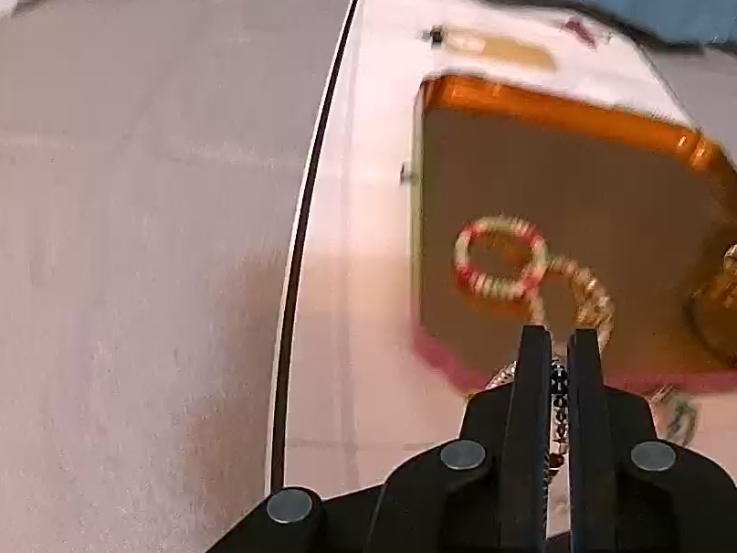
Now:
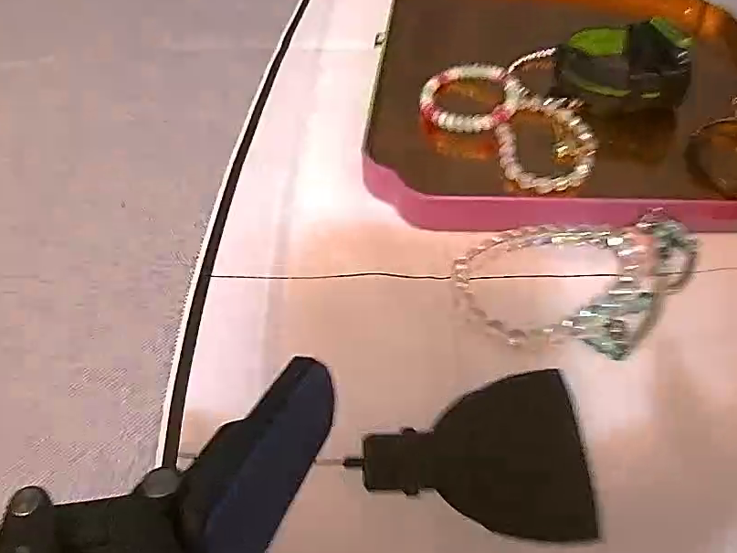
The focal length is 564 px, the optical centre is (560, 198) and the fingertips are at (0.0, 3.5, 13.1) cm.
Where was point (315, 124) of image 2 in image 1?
[356, 277]
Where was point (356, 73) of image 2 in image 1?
[387, 214]
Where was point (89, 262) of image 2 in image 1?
[143, 412]
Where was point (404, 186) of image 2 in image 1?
[455, 362]
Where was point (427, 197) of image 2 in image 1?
[476, 372]
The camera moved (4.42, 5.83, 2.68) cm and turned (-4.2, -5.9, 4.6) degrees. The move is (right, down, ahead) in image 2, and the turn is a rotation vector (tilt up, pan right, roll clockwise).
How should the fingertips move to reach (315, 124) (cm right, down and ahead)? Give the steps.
Same point in image 1: (356, 277)
Lens distortion: too large to triangulate
Estimated depth ≈ 24.0 cm
Right of the camera ≈ -11.2 cm
Down from the camera ≈ -3.4 cm
Offset = (right, down, depth) - fingertips = (-11.2, -3.4, 24.0) - (0.0, 3.5, 13.1) = (-11.2, -6.9, 10.9) cm
Would the fingertips close on that exact spot? no
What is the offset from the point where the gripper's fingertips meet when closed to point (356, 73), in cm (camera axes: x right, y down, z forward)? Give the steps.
Same point in image 1: (387, 214)
Lens distortion: too large to triangulate
Estimated depth ≈ 27.7 cm
Right of the camera ≈ -10.7 cm
Down from the camera ≈ -6.5 cm
Offset = (right, down, depth) - fingertips = (-10.7, -6.5, 27.7) - (0.0, 3.5, 13.1) = (-10.7, -10.0, 14.6) cm
Would the fingertips close on that exact spot? no
